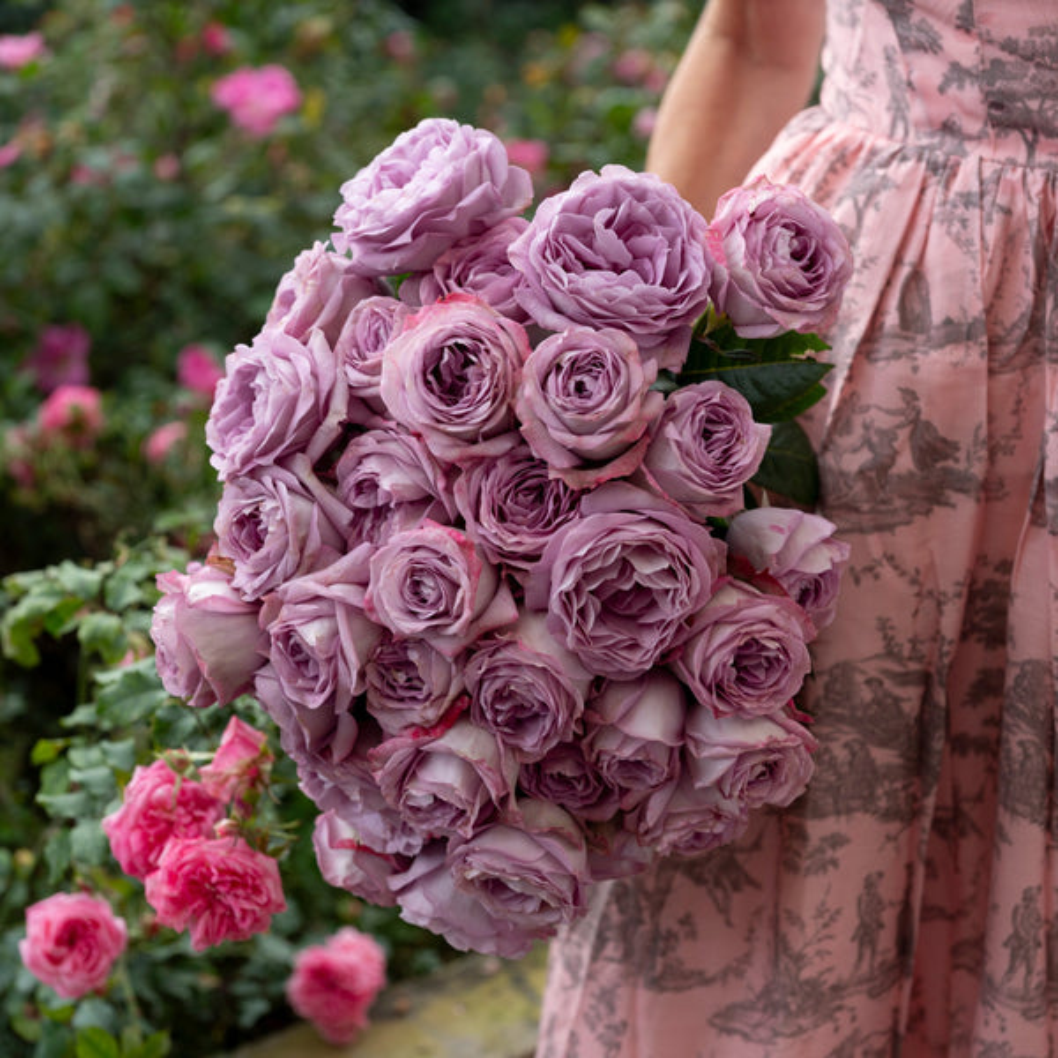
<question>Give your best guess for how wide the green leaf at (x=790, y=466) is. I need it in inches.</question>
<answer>about 1.7 inches</answer>
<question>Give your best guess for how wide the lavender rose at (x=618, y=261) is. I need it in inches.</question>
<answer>about 3.7 inches</answer>
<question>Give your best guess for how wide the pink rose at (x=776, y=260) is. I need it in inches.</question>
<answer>about 3.0 inches</answer>
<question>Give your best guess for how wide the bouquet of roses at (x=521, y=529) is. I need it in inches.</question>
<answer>about 15.0 inches</answer>
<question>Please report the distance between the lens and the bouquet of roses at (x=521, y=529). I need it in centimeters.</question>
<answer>about 107.4 centimeters</answer>
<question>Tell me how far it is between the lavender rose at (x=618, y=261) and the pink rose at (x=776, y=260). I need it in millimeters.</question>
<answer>about 81 millimeters</answer>
